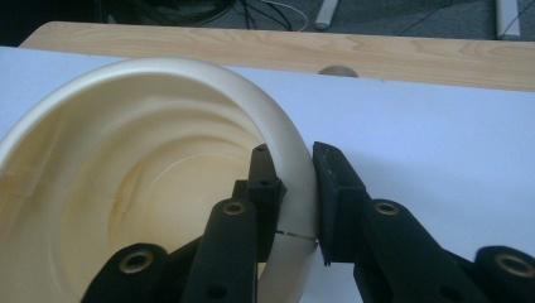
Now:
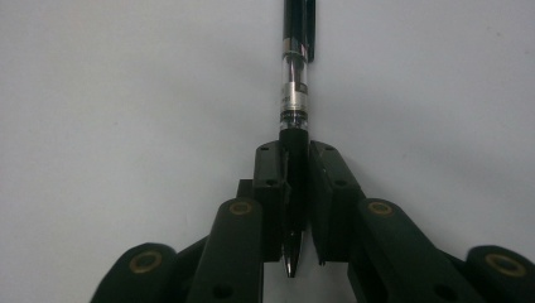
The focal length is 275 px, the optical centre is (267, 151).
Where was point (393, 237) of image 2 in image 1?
on the gripper
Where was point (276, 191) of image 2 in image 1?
on the gripper
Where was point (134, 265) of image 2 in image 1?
on the gripper
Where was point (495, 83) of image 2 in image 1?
out of view
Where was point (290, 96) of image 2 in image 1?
out of view
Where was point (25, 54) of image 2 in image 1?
out of view
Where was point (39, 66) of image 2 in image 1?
out of view
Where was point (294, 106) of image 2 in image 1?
out of view
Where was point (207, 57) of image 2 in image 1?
out of view
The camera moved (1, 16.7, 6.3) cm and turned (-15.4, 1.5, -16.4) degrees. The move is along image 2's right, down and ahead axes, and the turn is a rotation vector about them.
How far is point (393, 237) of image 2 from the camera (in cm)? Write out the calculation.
In image 1: it moves with the camera, so can't triangulate
Depth ≈ 6.1 cm
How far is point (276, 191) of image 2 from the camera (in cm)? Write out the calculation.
In image 1: it moves with the camera, so can't triangulate
Depth ≈ 7.6 cm
